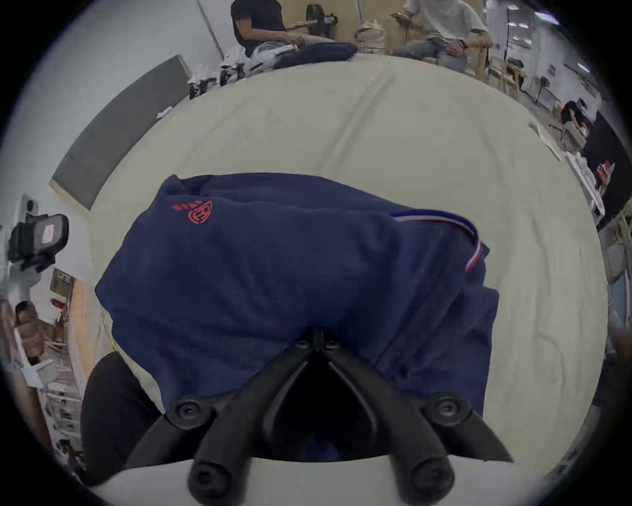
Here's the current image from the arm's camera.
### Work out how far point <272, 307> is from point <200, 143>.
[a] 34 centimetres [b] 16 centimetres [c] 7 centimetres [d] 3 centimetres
a

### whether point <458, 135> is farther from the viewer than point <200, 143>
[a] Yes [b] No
b

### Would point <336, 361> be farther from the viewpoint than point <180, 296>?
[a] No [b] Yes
a

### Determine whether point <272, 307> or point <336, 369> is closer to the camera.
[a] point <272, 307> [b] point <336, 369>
b

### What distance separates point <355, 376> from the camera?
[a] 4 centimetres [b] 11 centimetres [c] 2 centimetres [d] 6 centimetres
d

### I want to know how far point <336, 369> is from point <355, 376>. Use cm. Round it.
1 centimetre

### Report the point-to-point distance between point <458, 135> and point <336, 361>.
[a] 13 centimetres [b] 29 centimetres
b

